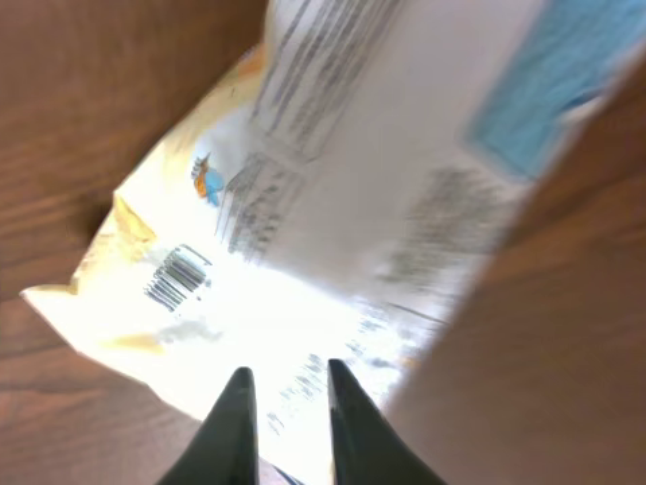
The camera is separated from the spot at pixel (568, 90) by 17 cm.
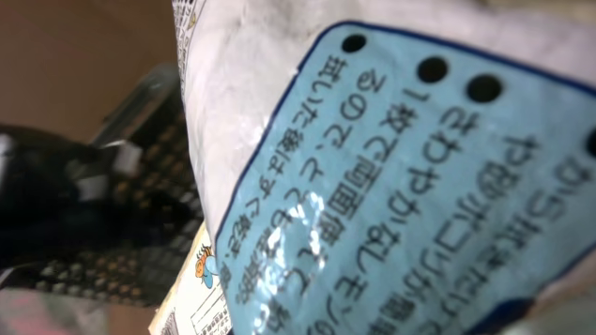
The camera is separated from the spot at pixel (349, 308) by 5 cm.
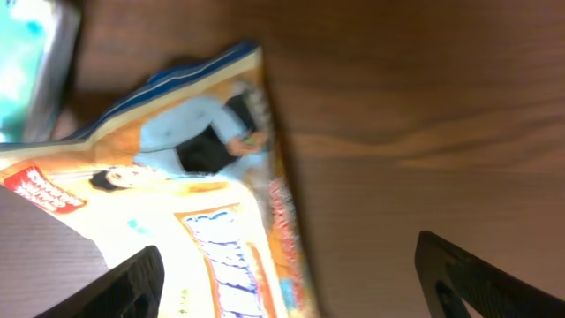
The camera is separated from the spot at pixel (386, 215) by 22 cm.
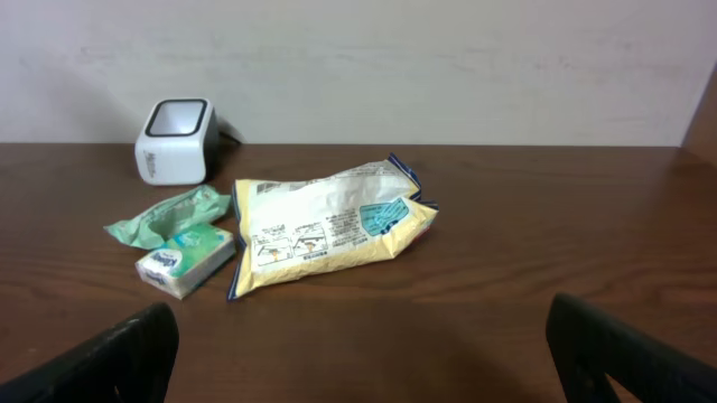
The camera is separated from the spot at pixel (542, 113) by 57 cm.
